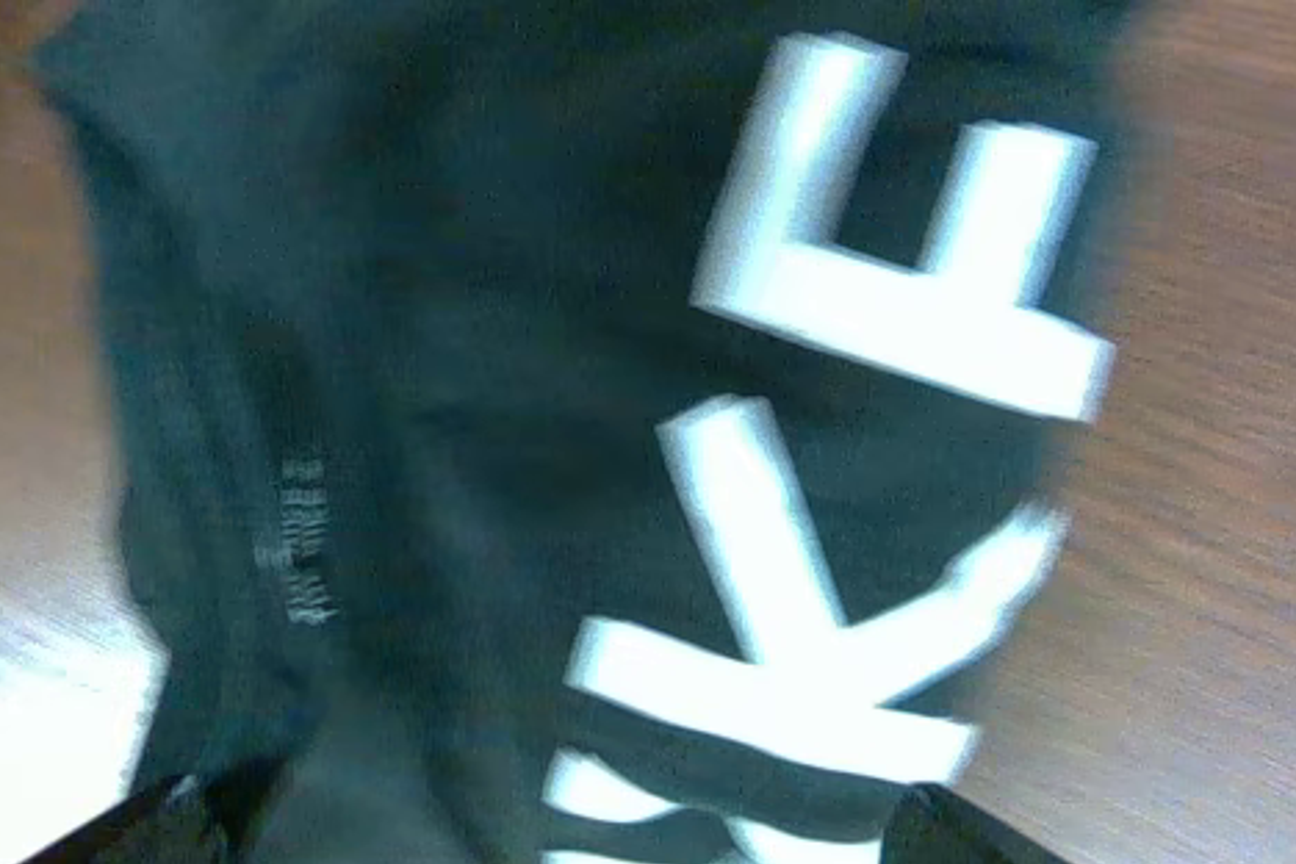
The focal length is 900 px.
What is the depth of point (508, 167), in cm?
16.2
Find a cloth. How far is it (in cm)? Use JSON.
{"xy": [594, 530], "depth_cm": 16.5}
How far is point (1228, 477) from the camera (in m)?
0.183
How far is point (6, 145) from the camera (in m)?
0.288
